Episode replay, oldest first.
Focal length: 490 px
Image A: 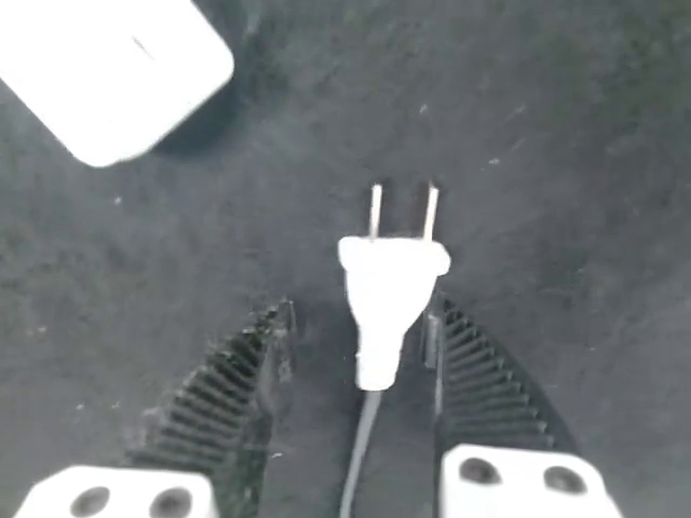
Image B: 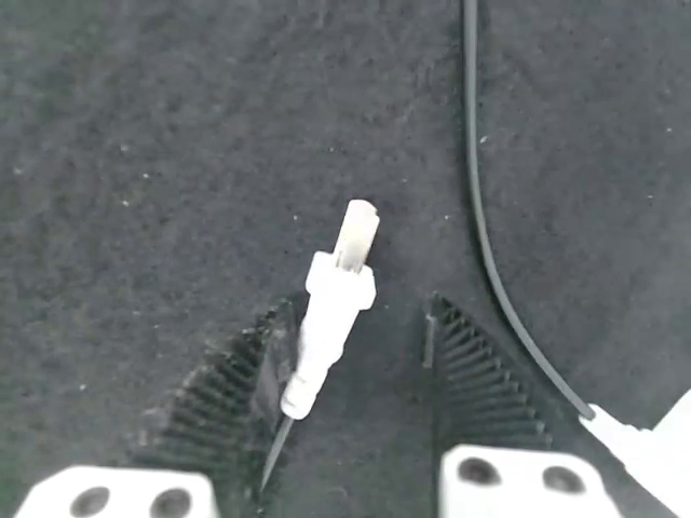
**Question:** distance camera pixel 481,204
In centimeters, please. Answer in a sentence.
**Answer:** The camera is separated from pixel 481,204 by 12.6 cm.

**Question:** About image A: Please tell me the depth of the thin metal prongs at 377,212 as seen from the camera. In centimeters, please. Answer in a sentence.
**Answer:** The distance from the camera to the thin metal prongs at 377,212 is 11.3 cm.

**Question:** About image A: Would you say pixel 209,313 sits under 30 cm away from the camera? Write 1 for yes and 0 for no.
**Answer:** 1

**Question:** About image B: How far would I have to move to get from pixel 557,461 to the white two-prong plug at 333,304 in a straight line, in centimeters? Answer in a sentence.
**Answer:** Pixel 557,461 and the white two-prong plug at 333,304 are 5.6 cm apart.

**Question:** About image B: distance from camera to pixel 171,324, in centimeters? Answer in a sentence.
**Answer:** Along the camera's viewing axis, pixel 171,324 is 11.9 cm out.

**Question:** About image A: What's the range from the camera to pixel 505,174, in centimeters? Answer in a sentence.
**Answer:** In camera coordinates, pixel 505,174 has a depth of 11.6 cm.

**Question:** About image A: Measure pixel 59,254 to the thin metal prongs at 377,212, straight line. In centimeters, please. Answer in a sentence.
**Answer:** Measured point to point, pixel 59,254 and the thin metal prongs at 377,212 are 7.2 cm apart.

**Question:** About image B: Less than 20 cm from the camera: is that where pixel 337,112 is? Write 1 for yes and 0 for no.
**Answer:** 1

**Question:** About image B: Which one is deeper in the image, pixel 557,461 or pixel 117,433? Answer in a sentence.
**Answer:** Measured from the camera, the farther of pixel 117,433 and pixel 557,461 is pixel 117,433.

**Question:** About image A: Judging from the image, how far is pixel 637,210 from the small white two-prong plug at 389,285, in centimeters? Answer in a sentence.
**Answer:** Measured in 3D, the distance from pixel 637,210 to the small white two-prong plug at 389,285 is 6.8 cm.

